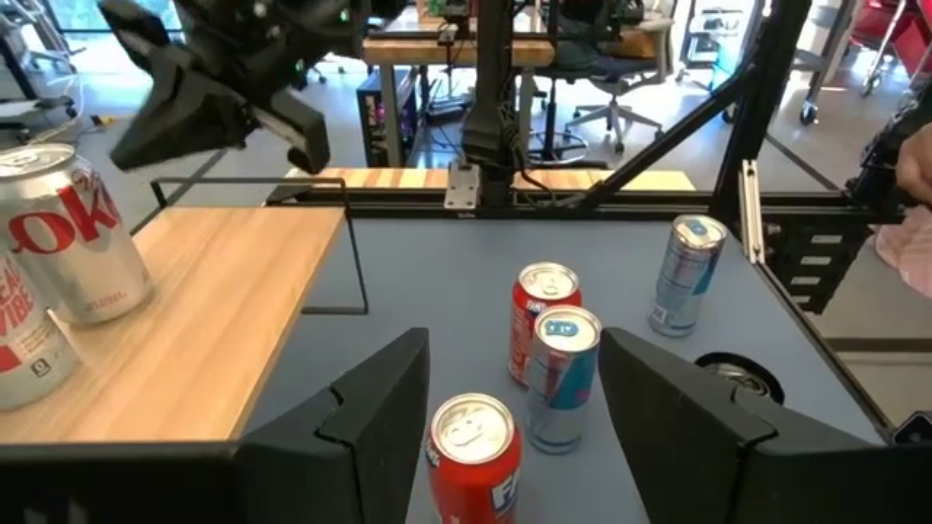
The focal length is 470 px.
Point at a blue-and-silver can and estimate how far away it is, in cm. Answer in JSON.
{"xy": [701, 233], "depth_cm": 49.4}
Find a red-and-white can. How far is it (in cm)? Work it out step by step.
Position in the image: (66, 233)
Edge pixels: (22, 147), (108, 319)
Span in pixels = √((108 - 22)² + (319 - 147)²) = 192 px
True span ≈ 12.9 cm
Distance = focal length · true span / span in pixels = 470 · 12.9 / 192 = 31.6 cm
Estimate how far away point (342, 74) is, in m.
4.153
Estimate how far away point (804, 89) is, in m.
3.597
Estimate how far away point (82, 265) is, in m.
0.326
